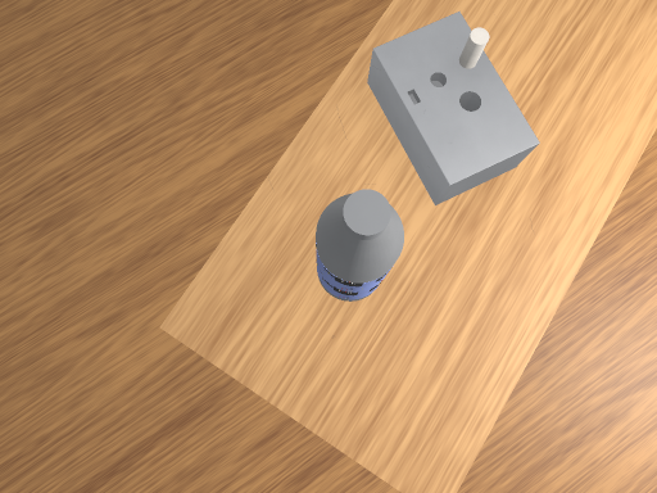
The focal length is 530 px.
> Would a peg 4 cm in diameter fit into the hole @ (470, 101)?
No.
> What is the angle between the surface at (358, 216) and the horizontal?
0°.
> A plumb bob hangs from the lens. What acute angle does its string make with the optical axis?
13°.
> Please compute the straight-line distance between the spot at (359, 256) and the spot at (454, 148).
18 cm.
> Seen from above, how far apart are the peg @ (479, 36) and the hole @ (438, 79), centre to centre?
4 cm.
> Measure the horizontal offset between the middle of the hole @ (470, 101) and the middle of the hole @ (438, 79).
4 cm.
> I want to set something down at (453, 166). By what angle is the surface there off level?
0°.
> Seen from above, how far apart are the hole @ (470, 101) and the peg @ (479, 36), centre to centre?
4 cm.
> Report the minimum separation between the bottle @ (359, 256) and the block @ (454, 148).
8 cm.
